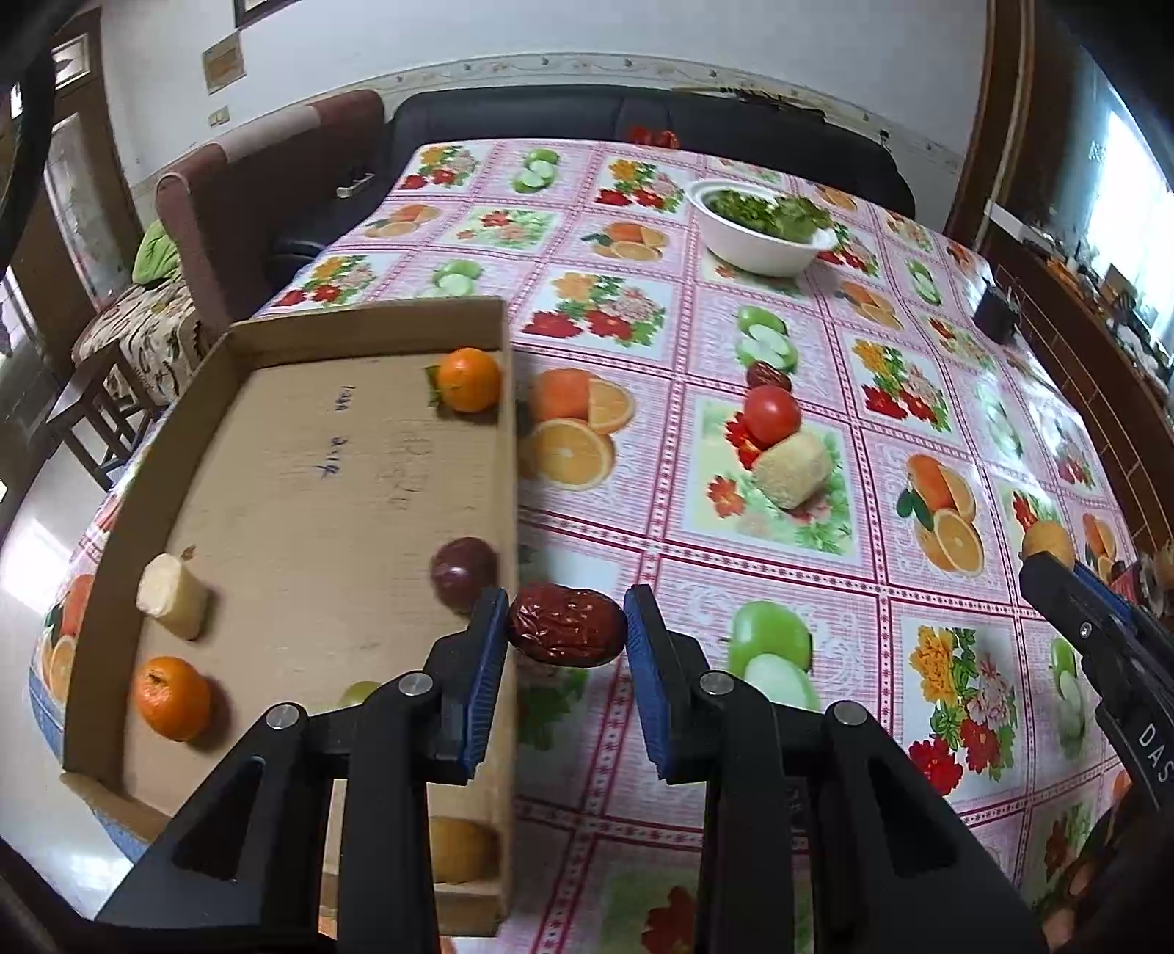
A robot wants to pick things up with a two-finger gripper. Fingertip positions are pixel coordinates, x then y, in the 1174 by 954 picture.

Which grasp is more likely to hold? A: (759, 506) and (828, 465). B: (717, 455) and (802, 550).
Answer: A

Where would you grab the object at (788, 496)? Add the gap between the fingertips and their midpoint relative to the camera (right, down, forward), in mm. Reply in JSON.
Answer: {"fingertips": [[755, 434], [836, 520]], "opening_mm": 65, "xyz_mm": [120, -3, 215]}

